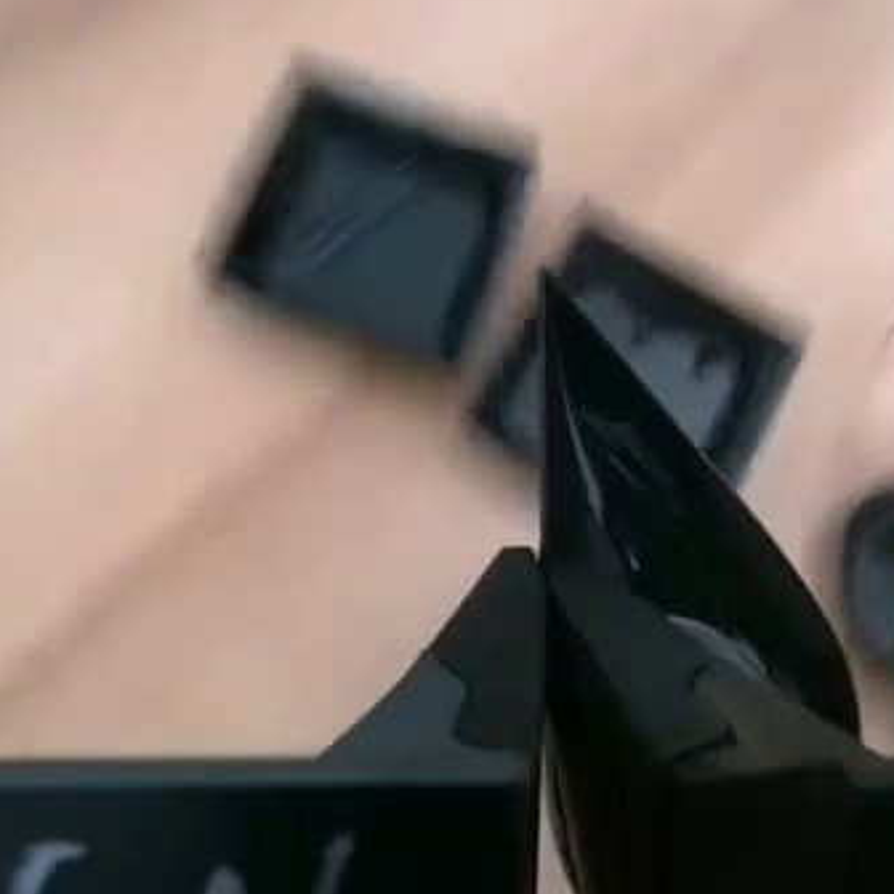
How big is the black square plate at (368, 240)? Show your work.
Actual span ~ 6.0 cm
Opposite edges: (262, 176), (496, 263)
Span in pixels = sqrt((496 - 262)**2 + (263 - 176)**2) = 250 px
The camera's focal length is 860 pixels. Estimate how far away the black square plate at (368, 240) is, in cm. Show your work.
Depth = focal length * actual span / span in pixels = 860 * 6.0 / 250 = 20.6 cm
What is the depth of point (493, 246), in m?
0.21
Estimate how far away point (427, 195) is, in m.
0.21
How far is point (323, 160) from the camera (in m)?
0.21
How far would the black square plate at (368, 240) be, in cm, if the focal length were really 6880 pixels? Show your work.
Depth = focal length * actual span / span in pixels = 6880 * 6.0 / 250 = 165.1 cm
